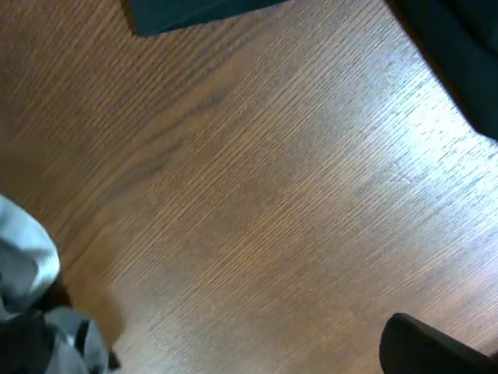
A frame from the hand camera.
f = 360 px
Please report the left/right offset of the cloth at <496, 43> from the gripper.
Right: 13.4cm
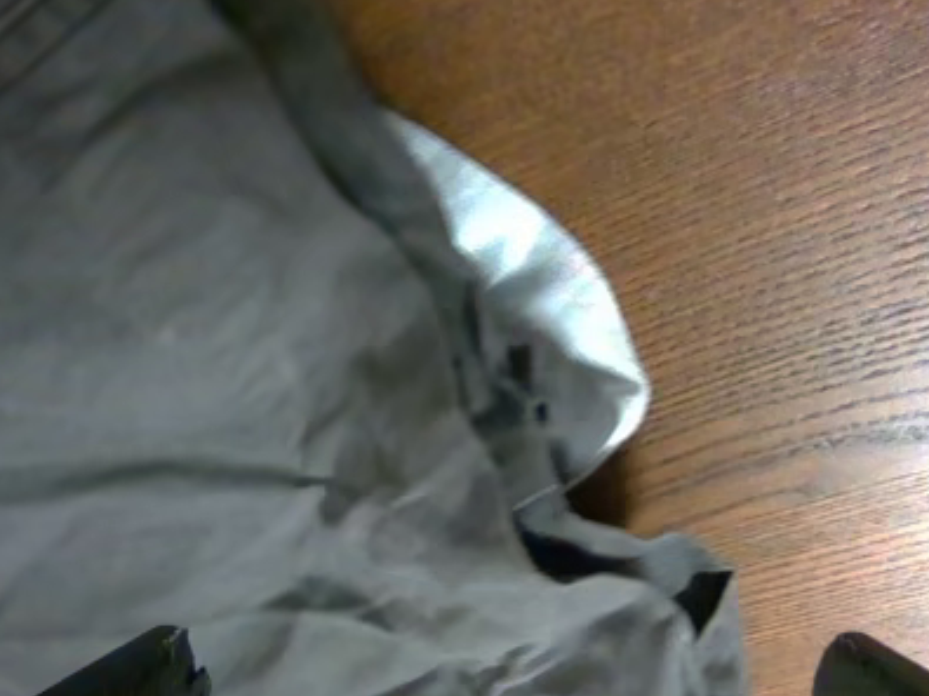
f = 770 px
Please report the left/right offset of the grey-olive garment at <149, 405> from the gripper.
Left: 9.1cm
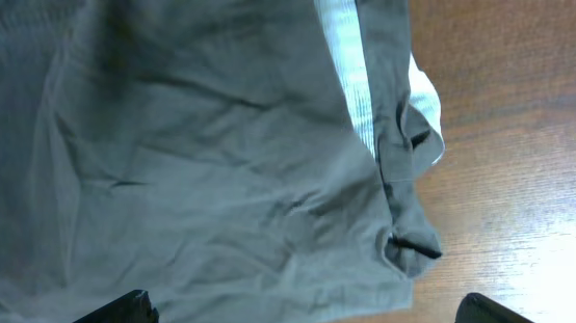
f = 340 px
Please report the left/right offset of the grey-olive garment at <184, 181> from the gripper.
Left: 7.6cm
